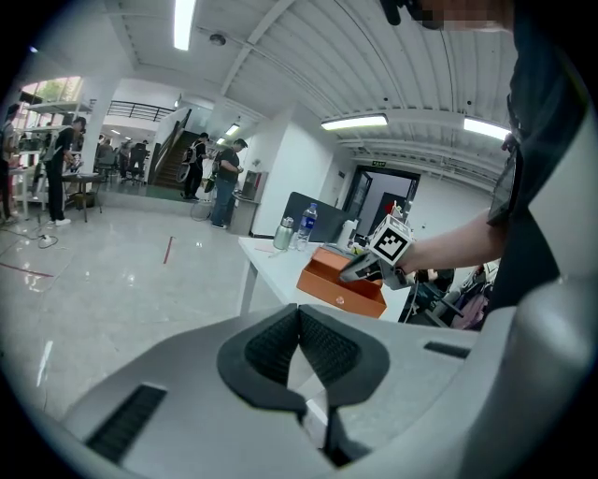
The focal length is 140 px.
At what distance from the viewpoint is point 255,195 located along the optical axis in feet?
8.37

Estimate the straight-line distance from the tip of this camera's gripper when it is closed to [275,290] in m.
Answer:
0.27

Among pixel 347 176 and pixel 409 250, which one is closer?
pixel 409 250

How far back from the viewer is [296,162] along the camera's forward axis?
2.68m

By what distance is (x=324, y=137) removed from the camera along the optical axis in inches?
111.45

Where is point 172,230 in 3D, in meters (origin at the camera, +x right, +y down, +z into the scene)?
(-2.003, -0.111, 1.801)

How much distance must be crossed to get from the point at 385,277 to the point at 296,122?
3.13 metres

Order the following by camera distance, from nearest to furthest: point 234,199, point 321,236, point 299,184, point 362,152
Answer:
point 321,236 → point 234,199 → point 299,184 → point 362,152

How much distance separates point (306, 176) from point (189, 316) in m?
3.07

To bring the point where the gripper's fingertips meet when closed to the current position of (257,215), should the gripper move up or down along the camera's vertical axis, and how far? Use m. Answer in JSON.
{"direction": "up", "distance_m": 0.482}

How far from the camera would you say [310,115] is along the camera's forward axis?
2412 mm

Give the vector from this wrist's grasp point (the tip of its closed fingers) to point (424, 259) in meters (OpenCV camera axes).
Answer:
(0.258, -0.007, 0.126)

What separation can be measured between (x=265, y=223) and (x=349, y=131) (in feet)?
9.19

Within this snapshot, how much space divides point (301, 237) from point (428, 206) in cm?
346.7

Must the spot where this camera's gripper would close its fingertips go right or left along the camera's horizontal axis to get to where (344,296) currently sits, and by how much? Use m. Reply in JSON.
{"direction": "right", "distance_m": 0.108}

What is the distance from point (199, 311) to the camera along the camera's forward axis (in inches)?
34.37

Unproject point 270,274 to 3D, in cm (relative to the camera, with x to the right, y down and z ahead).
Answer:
(-8.1, 10.7, 39.6)

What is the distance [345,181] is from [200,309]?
13.778ft

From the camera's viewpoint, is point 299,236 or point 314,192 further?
point 314,192

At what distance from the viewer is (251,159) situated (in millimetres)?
3088

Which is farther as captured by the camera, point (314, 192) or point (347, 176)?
point (347, 176)

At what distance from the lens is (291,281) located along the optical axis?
1.306 ft

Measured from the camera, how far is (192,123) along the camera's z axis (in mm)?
2803

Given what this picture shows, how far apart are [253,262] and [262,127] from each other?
12.743 feet

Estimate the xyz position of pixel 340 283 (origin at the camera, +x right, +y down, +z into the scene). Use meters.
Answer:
(0.136, 0.149, 0.430)

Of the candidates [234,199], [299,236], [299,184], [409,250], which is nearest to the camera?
[409,250]

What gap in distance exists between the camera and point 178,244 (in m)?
1.56
